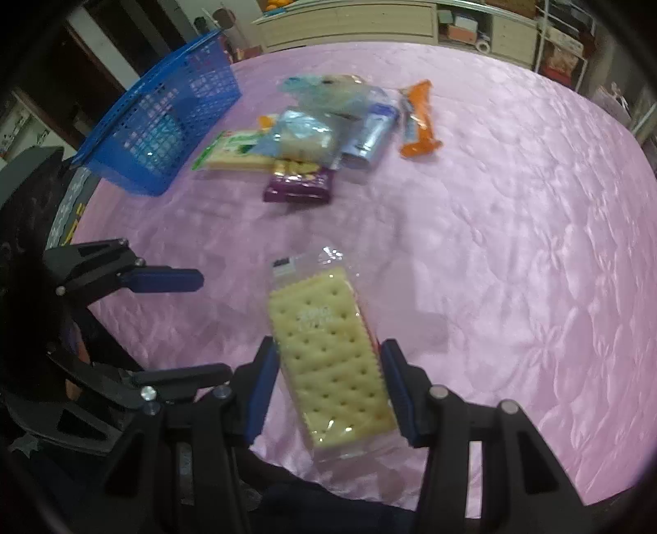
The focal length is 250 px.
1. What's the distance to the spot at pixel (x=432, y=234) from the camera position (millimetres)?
156 mm
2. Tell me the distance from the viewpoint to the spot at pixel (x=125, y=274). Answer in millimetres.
125 mm
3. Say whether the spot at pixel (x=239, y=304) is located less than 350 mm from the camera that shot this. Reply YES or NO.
YES
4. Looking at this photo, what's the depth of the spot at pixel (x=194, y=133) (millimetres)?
261 mm
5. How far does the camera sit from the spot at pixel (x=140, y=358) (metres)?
0.185 m
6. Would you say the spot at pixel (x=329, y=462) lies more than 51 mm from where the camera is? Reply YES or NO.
YES
